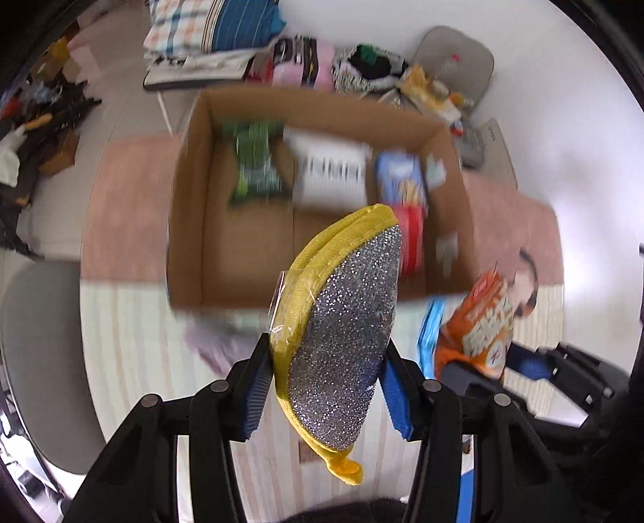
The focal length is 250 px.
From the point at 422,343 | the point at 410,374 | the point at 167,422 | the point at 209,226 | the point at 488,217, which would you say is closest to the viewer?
the point at 167,422

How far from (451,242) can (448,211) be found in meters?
0.046

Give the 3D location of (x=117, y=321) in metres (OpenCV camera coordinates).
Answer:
(-0.292, 0.069, 0.255)

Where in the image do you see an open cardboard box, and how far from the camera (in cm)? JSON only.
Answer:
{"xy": [189, 193], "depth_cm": 23.0}

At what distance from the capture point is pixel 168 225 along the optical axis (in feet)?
0.603

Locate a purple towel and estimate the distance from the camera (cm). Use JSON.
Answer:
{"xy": [213, 342], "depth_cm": 29.0}

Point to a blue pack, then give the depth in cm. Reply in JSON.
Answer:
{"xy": [403, 181], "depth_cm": 33.2}

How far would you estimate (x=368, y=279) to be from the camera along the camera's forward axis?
0.092 m

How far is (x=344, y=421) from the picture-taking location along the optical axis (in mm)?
102

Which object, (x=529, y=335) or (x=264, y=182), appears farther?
(x=529, y=335)

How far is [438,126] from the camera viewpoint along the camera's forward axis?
0.293m

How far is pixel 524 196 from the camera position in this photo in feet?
1.619

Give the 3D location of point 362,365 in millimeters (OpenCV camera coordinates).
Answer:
(16, 38, 97)

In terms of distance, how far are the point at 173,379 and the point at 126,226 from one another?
0.228 meters

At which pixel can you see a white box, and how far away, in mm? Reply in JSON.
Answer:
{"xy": [330, 173], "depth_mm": 283}

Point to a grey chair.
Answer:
(36, 354)

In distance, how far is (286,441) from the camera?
29.8 cm

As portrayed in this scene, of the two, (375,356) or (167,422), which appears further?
(375,356)

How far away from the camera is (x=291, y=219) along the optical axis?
12.67 inches

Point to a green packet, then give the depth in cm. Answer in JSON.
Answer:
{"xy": [254, 165], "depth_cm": 26.8}

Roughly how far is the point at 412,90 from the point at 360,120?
72.6 centimetres

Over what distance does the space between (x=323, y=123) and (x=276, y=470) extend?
1.705 ft

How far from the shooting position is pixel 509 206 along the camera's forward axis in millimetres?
462
